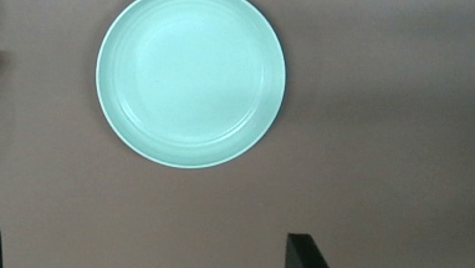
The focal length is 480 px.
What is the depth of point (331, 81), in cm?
53.1
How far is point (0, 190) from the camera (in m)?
0.57
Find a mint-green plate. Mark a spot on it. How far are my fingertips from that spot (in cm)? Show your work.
Where the fingertips would meet: pixel (145, 260), depth ≈ 16.4 cm
Mint-green plate: pixel (189, 60), depth ≈ 52.5 cm
Ahead = object depth - fingertip depth = 52.5 - 16.4 = 36.1 cm
Right of the fingertips ≈ 2.6 cm
Down from the fingertips ≈ -8.1 cm
Total distance = √(ahead² + right² + down²) = √(36.1² + 2.6² + (-8.1)²) = 37.1 cm
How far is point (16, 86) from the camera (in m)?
0.54
